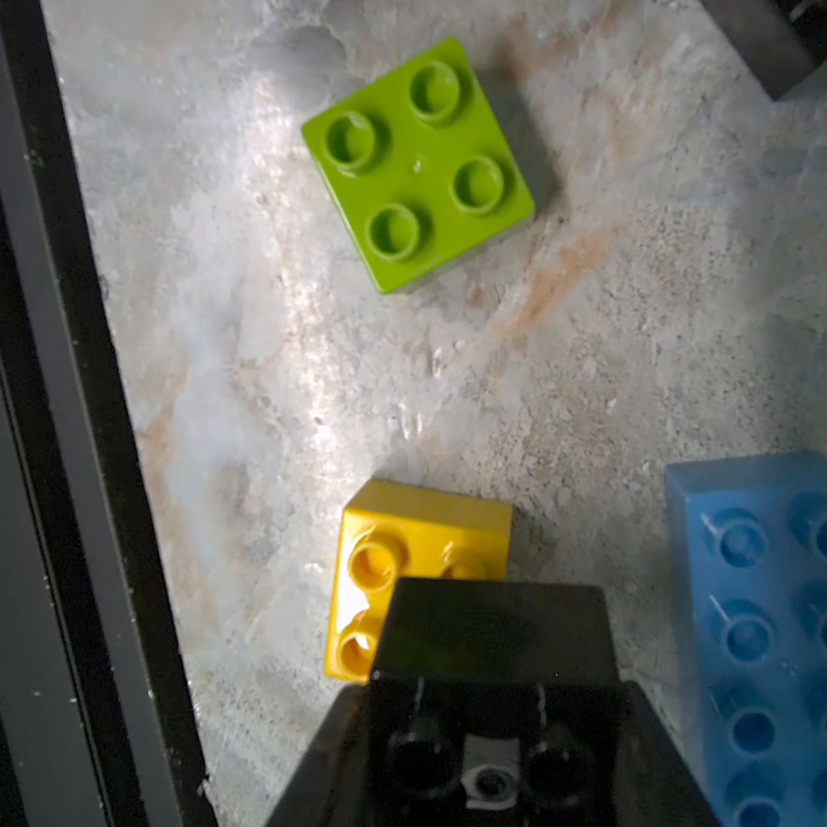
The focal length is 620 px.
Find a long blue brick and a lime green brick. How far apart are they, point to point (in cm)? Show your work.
Long blue brick: at (767, 519), depth: about 10.9 cm
Lime green brick: at (424, 179), depth: about 10.5 cm
Gap across the image: about 8.1 cm
Depth gap = 10.9 - 10.5 = 0.4 cm
Distance = sqrt(gap across the image^2 + depth gap^2) = sqrt(8.1^2 + 0.4^2) = 8.1 cm
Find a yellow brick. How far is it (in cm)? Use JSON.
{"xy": [412, 531], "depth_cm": 11.6}
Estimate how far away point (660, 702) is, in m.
0.134
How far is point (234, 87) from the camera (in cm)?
12.3
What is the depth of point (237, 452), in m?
0.133
